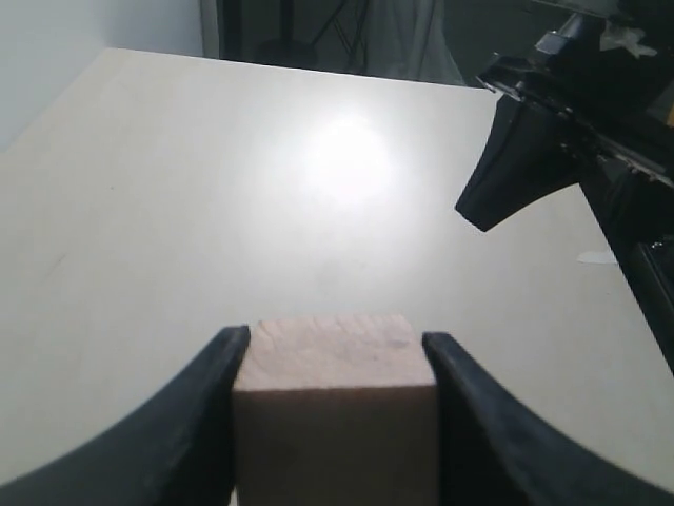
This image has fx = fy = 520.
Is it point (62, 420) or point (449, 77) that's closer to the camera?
point (62, 420)
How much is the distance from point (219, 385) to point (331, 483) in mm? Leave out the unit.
25
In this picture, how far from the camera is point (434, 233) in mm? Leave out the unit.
565
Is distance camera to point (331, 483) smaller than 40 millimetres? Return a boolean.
false
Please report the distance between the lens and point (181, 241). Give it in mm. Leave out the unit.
521
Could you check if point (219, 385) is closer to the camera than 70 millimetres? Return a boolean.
false
